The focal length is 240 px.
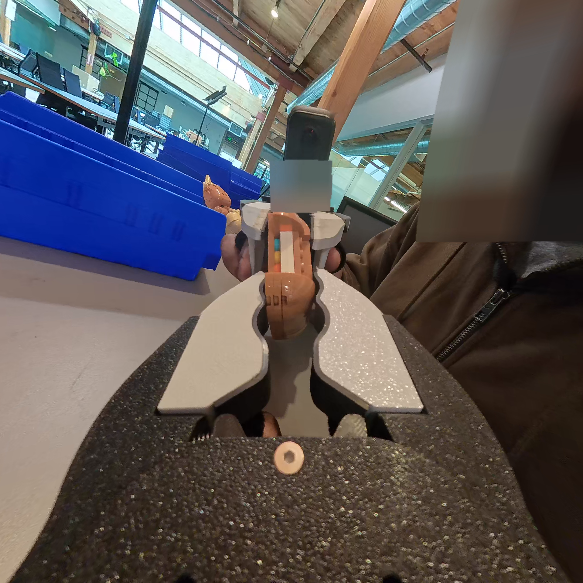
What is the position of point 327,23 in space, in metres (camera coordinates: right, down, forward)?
(0.487, -3.598, 3.280)

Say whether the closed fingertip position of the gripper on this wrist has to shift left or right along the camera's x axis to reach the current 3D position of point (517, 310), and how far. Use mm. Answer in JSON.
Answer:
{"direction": "right", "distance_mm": 199}

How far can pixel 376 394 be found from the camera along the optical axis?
66 millimetres

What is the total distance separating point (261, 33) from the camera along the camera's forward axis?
179.50 inches

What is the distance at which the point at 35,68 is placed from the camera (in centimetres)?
325.3

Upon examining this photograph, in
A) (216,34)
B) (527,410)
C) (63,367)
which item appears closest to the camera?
(63,367)

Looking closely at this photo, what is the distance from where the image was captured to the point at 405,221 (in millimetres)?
382

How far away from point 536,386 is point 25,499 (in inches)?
12.36

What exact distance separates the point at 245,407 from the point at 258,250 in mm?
119

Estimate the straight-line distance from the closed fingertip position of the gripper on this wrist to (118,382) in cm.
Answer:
13.7

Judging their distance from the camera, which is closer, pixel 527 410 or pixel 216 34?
pixel 527 410

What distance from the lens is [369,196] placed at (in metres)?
3.682

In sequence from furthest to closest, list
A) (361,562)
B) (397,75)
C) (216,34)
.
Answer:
(216,34)
(397,75)
(361,562)

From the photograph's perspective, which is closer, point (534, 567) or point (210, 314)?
point (534, 567)

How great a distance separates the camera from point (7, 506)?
99 millimetres

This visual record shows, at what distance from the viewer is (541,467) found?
0.175m

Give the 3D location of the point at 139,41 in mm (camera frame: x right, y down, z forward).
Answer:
(-675, -1110, 1085)

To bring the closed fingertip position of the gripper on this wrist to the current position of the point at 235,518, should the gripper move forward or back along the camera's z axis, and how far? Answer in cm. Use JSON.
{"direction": "back", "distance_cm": 10.2}

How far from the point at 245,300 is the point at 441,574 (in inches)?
3.42

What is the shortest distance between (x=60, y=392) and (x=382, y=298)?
32.7 cm

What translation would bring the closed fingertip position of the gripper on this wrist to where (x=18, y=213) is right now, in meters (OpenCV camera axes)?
(-0.247, -0.061, 0.079)

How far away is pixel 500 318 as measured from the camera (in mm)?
222

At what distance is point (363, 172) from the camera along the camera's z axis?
4018 millimetres

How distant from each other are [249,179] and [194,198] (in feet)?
1.873

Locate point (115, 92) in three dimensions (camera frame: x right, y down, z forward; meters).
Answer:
(-3.442, -3.894, 4.793)

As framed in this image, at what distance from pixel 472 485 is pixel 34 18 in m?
7.895

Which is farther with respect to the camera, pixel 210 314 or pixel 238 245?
pixel 238 245
